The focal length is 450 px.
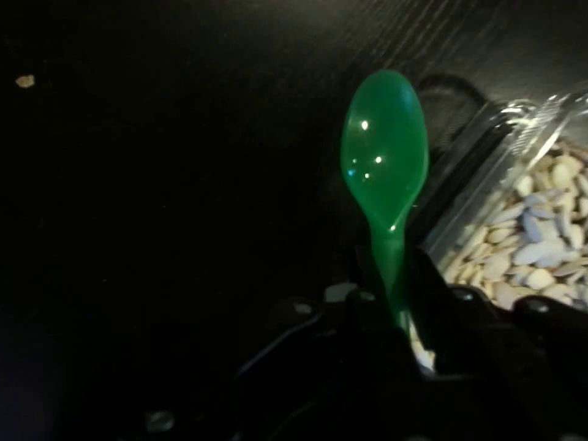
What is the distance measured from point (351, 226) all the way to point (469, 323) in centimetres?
16.9

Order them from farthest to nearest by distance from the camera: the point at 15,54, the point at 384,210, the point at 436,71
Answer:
the point at 436,71 > the point at 15,54 > the point at 384,210

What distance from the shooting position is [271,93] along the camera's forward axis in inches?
9.86

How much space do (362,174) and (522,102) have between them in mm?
162

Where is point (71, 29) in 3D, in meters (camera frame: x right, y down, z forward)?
(-0.112, -0.096, 0.232)

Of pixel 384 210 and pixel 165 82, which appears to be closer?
pixel 384 210

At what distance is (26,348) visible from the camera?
0.270 m

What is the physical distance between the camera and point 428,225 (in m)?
0.270

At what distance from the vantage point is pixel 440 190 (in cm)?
27.0

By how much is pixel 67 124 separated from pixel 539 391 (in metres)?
0.245

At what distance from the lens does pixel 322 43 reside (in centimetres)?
24.7

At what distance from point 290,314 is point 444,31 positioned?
208 mm

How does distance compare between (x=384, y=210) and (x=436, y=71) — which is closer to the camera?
(x=384, y=210)

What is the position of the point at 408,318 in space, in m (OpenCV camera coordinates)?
(0.040, 0.034, 0.155)

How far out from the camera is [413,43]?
25.2 cm

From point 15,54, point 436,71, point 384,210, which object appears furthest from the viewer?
point 436,71

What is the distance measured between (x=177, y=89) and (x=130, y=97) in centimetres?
2.5

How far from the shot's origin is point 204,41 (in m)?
0.240

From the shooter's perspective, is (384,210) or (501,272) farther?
(501,272)

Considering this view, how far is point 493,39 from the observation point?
256 millimetres

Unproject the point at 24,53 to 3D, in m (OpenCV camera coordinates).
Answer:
(-0.136, -0.084, 0.232)

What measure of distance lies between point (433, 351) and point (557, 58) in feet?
0.719

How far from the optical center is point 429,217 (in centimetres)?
27.1
